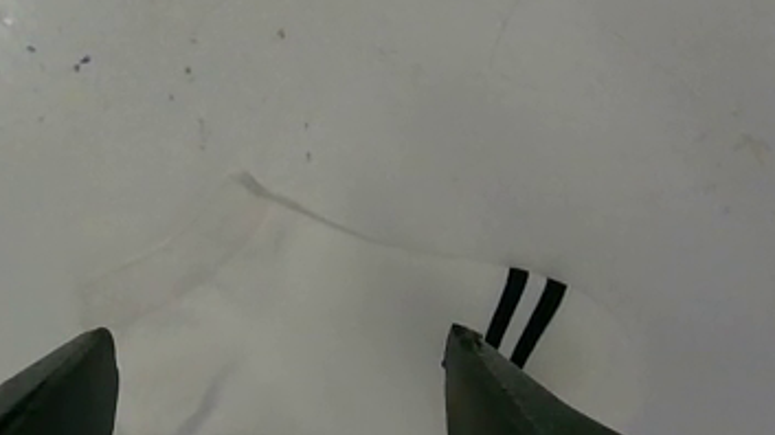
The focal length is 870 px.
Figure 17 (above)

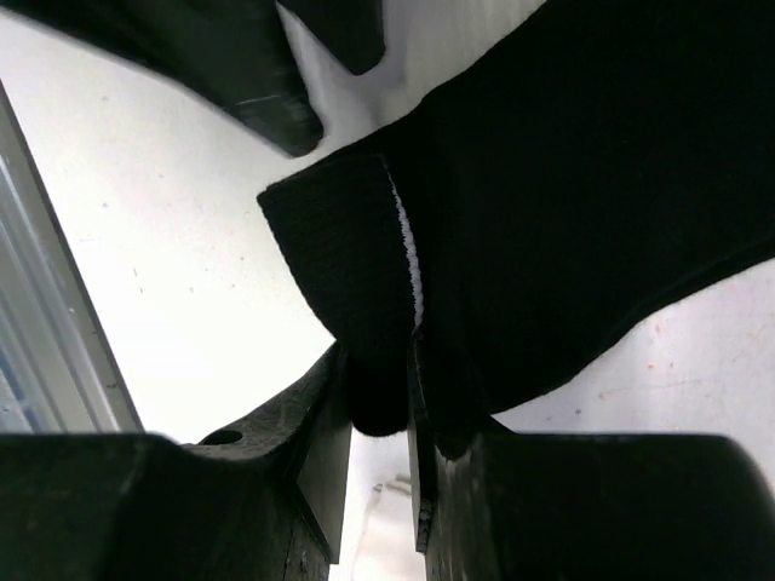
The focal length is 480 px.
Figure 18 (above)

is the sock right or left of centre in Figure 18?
right
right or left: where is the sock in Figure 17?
left
